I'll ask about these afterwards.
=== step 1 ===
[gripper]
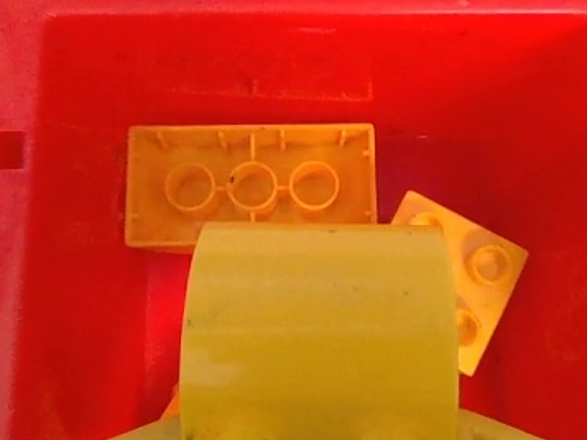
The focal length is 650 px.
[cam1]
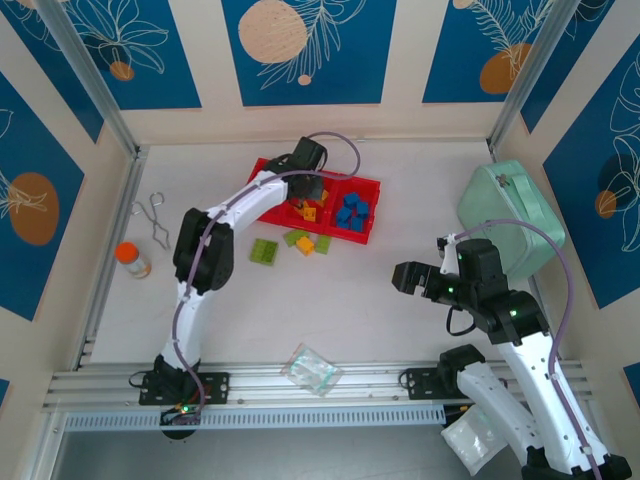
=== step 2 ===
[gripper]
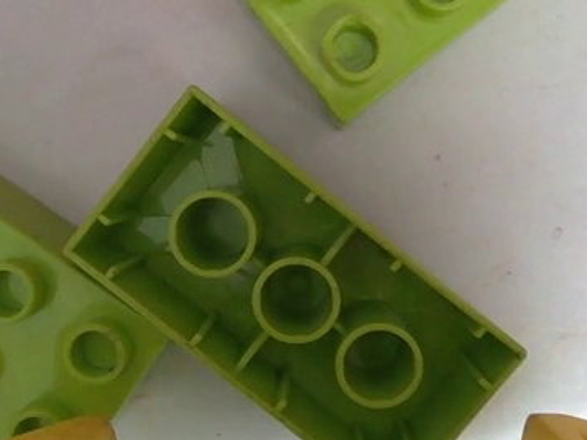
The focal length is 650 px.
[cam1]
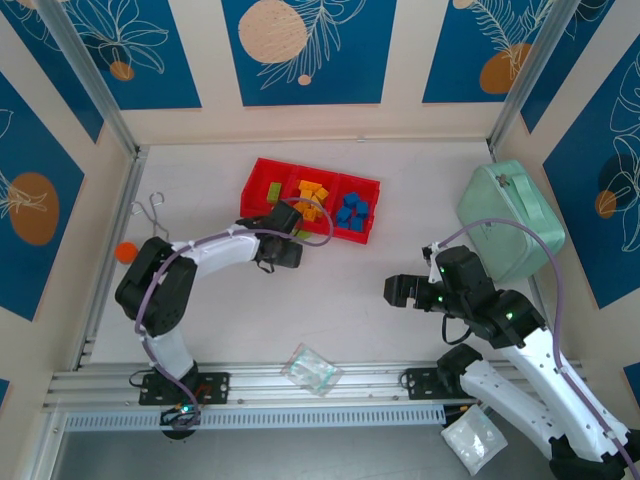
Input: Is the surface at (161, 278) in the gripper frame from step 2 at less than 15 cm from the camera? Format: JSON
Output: {"estimate": true}
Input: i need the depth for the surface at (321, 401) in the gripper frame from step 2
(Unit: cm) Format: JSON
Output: {"estimate_cm": 10.8}
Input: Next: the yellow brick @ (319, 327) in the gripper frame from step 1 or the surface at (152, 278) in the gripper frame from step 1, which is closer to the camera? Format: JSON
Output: {"estimate": "yellow brick @ (319, 327) in the gripper frame from step 1"}
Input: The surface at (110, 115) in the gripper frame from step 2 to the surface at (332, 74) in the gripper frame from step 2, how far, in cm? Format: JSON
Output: {"estimate_cm": 4.4}
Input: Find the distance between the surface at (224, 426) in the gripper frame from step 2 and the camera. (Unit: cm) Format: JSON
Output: {"estimate_cm": 12.2}
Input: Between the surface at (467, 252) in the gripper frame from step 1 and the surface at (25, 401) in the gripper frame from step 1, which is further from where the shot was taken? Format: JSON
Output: {"estimate": "surface at (467, 252) in the gripper frame from step 1"}
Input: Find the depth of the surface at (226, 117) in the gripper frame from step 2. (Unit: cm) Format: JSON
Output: {"estimate_cm": 9.1}
